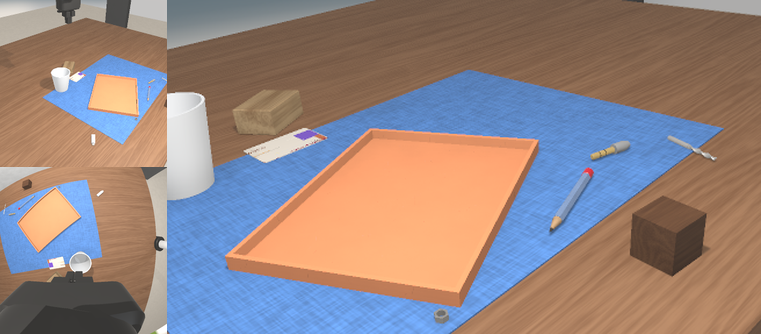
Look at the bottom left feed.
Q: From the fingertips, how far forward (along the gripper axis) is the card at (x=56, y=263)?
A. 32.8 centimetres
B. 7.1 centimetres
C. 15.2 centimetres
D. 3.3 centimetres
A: A
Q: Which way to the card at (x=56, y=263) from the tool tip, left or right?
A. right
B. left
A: B
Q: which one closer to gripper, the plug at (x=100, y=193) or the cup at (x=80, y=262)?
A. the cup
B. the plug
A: A
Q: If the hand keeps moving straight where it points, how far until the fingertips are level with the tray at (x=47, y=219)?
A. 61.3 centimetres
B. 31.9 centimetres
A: B
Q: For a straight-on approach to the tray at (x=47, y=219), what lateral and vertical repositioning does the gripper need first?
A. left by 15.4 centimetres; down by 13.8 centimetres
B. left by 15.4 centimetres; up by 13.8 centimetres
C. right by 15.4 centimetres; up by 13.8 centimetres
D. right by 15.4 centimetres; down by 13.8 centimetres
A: B
